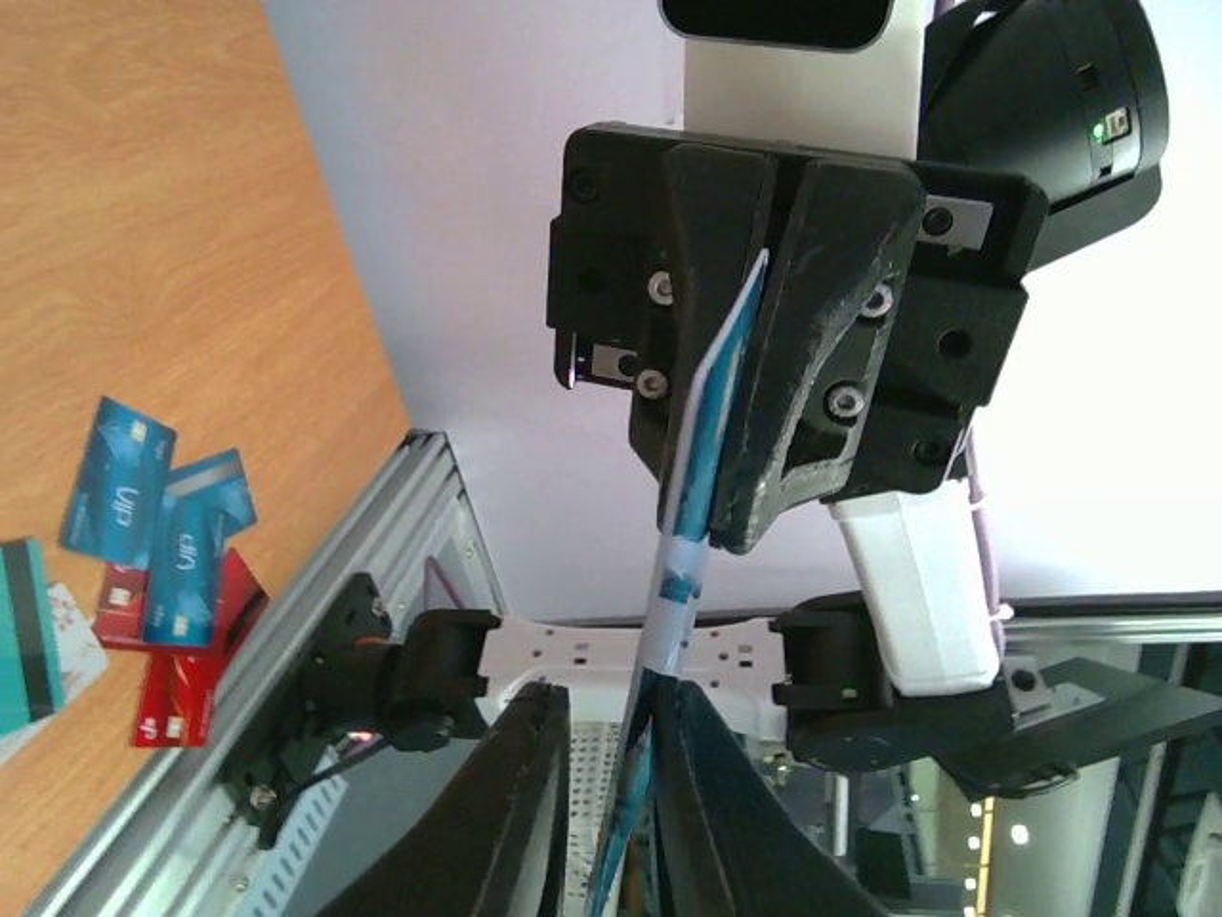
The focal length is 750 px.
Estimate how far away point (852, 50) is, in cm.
13.9
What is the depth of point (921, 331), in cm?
16.1
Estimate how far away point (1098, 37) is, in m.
0.191
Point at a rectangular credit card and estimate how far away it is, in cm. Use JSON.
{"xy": [125, 469], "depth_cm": 41.1}
